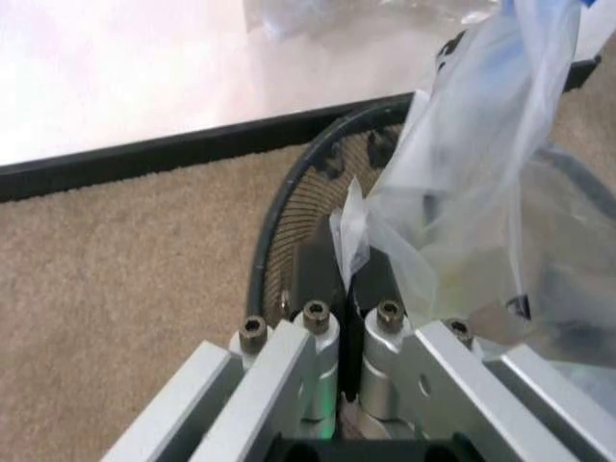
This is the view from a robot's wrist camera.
Relative to the camera, point (19, 247) is deeper than point (74, 425) by 8 cm.
The z-distance from the camera to point (190, 172) is 49 cm.
In this image, the depth of point (234, 126) is roughly 48 cm.
